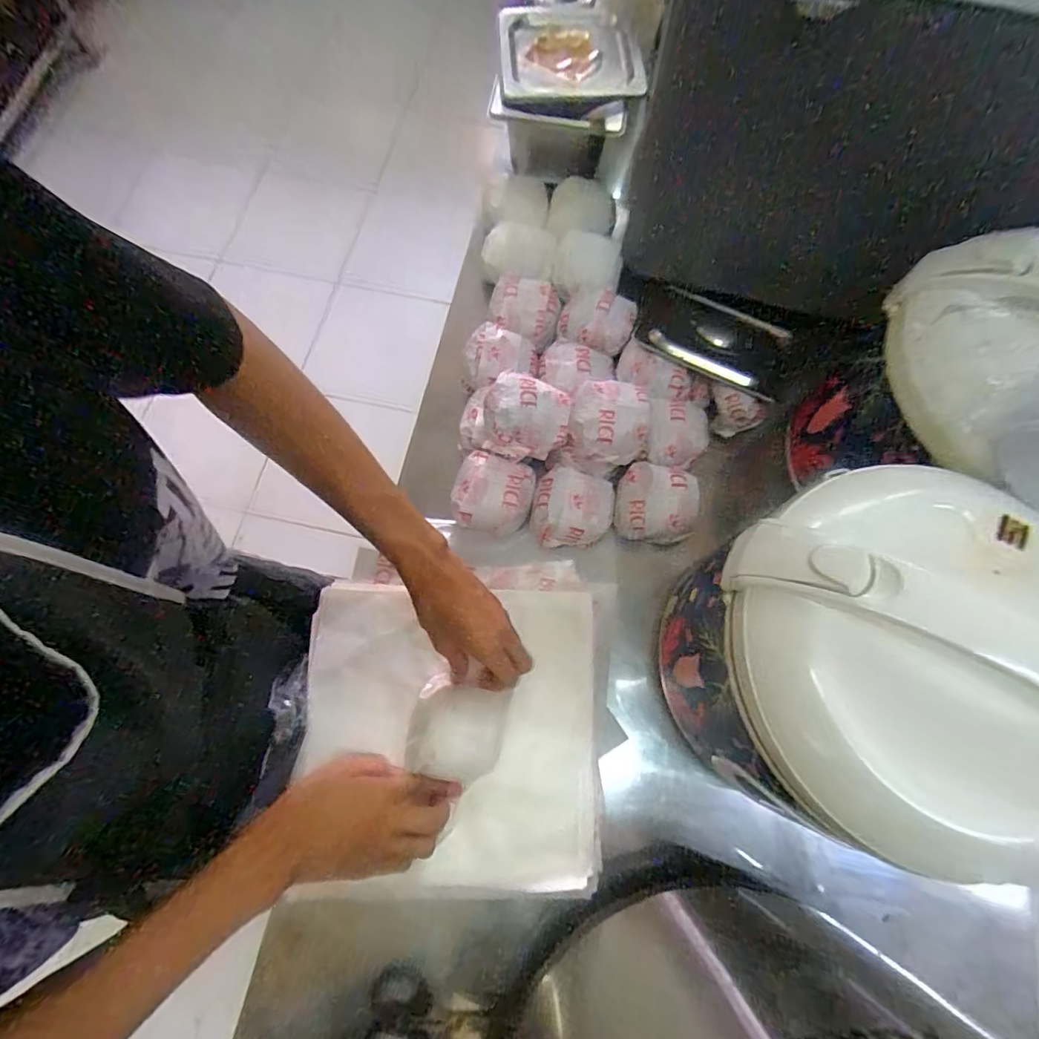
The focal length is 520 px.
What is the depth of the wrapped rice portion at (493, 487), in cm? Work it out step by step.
Edge pixels: (453, 486), (531, 507)
True span ≈ 8.5 cm
Span in the image = √((531 − 453)² + (507 − 486)²) = 81 px
Distance from the camera = focal length × true span ÷ span in the image = 520 × 8.5 ÷ 81 = 54.6 cm
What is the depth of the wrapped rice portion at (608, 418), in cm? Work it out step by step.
Edge pixels: (608, 380), (608, 466)
True span ≈ 8.8 cm
Span in the image = 466 − 380 = 86 px
Distance from the camera = focal length × true span ÷ span in the image = 520 × 8.8 ÷ 86 = 53.2 cm
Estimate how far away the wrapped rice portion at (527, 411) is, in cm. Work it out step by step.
Edge pixels: (516, 372), (517, 459)
True span ≈ 8.9 cm
Span in the image = √((517 − 516)² + (459 − 372)²) = 87 px
Distance from the camera = focal length × true span ÷ span in the image = 520 × 8.9 ÷ 87 = 53.2 cm
